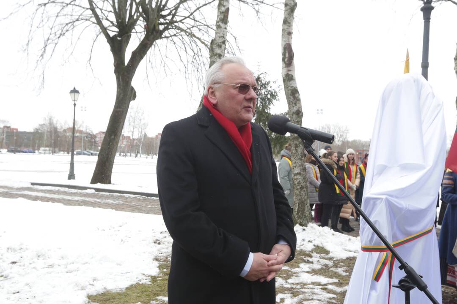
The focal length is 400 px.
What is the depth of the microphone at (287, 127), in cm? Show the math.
Opposite edges: (268, 120), (332, 142)
Actual size across the line of sight ≈ 39.1 cm
Size in the image = √((332 − 268)² + (142 − 120)²) = 68 px
Distance from the camera = focal length × actual size ÷ size in the image = 400 × 39.1 ÷ 68 = 230.0 cm
